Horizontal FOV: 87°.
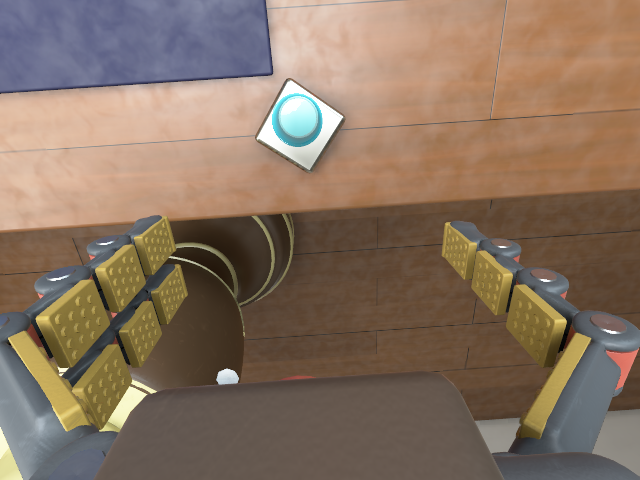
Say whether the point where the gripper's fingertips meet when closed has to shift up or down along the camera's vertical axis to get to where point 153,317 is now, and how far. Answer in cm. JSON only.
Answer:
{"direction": "down", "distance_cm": 2.9}

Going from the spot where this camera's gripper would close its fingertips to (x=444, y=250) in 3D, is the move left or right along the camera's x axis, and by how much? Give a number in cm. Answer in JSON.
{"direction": "right", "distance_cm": 6.7}

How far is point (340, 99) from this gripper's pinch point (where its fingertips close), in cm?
32.3

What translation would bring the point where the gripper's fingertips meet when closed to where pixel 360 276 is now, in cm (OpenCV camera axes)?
(17.7, 15.2, 125.7)

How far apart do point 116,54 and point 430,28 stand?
0.375 m

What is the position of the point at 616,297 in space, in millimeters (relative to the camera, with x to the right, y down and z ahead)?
(1340, 260, 1514)

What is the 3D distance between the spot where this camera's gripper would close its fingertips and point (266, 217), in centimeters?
94.7

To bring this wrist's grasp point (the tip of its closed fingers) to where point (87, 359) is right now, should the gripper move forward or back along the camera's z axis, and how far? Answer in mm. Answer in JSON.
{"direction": "back", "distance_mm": 60}

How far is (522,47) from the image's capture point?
41.4cm

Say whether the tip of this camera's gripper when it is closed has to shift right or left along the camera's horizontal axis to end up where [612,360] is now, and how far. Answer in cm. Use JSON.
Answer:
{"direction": "right", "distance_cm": 7.9}

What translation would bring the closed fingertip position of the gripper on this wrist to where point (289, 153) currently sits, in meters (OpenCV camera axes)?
(-0.036, -0.118, 0.275)

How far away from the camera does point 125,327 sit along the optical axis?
0.124 m

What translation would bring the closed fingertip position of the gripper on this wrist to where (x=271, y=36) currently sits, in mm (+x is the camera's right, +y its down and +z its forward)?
(-54, -247, 232)

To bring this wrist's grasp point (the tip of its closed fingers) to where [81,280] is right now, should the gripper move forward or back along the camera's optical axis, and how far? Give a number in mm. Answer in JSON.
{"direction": "back", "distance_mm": 64}

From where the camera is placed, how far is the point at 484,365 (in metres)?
1.657

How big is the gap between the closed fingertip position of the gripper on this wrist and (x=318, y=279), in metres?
1.267

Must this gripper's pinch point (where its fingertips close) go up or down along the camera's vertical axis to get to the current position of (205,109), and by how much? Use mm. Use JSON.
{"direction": "up", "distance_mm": 172}

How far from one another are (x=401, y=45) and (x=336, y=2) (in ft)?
0.299

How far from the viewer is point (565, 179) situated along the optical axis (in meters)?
0.485

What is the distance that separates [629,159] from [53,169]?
2.636 feet
